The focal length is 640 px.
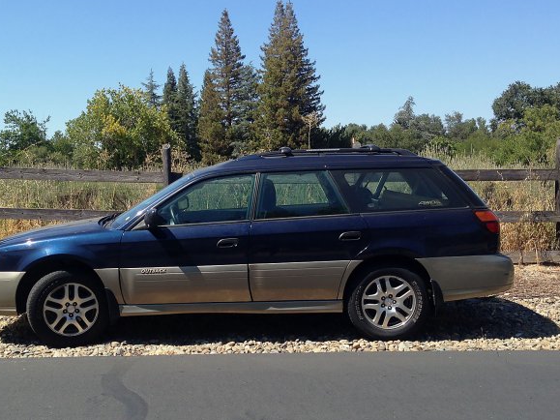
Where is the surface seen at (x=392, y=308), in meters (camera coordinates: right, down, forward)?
(1.07, 0.93, 6.12)

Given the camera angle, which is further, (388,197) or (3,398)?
(388,197)

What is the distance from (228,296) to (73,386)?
171 cm

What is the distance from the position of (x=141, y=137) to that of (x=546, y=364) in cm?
4581

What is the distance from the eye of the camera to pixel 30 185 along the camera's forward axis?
37.6ft

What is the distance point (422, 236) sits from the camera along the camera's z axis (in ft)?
20.2

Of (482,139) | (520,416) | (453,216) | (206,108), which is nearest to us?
(520,416)

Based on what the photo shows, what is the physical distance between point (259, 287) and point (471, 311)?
105 inches

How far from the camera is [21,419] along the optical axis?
4.26 meters

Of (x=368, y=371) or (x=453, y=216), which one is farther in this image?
(x=453, y=216)

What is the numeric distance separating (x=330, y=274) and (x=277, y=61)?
182 feet

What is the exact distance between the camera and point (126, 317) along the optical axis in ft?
22.9

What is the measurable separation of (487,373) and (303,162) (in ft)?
8.59

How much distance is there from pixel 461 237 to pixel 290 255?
166cm

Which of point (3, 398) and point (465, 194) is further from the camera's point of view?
point (465, 194)

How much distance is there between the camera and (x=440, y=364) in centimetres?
548

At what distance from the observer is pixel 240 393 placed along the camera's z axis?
4754mm

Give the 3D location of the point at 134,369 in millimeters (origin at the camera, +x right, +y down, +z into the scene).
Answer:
(-1221, 1339, 5324)

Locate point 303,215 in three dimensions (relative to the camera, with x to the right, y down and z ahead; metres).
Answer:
(0.22, 0.05, 6.22)

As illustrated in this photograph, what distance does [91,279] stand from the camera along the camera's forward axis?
5990 mm

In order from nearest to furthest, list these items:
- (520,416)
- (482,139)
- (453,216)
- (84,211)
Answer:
(520,416) → (453,216) → (84,211) → (482,139)

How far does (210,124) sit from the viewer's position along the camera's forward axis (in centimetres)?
6490

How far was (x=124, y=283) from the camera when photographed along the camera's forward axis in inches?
235
